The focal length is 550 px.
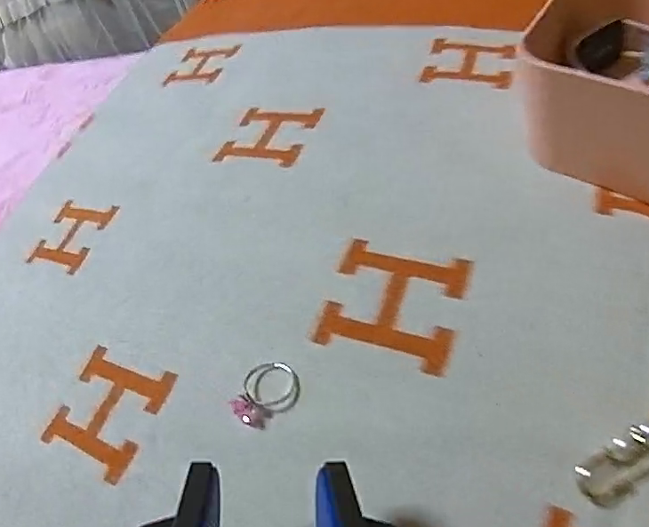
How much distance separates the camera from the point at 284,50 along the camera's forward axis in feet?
1.038

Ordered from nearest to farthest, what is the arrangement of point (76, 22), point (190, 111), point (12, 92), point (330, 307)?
point (330, 307)
point (190, 111)
point (12, 92)
point (76, 22)

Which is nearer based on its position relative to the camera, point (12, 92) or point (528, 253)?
point (528, 253)

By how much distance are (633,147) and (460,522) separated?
5.28 inches

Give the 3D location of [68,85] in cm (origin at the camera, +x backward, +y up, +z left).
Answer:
(-73.9, 28.5, 38.2)

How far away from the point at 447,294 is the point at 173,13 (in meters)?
1.338

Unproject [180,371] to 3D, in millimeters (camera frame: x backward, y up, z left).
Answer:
(-184, -37, 51)

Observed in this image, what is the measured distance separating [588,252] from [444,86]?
11.7 cm

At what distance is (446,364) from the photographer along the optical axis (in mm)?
159

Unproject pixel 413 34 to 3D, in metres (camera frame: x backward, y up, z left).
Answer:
(-0.290, 0.132, -0.053)

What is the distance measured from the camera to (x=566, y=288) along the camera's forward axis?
0.164 m

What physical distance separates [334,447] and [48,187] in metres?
0.248

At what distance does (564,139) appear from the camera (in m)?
0.183

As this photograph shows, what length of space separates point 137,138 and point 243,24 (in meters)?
0.128

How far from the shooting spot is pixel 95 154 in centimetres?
30.5

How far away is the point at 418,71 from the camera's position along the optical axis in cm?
26.3

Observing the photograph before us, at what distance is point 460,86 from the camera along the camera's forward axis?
0.805ft

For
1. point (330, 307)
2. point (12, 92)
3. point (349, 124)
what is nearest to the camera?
point (330, 307)

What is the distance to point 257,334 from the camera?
18.4cm

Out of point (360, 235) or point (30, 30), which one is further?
point (30, 30)

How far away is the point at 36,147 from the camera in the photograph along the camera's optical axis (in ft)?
2.105

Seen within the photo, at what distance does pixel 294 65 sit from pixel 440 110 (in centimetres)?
10.2

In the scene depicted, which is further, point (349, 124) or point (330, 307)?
point (349, 124)
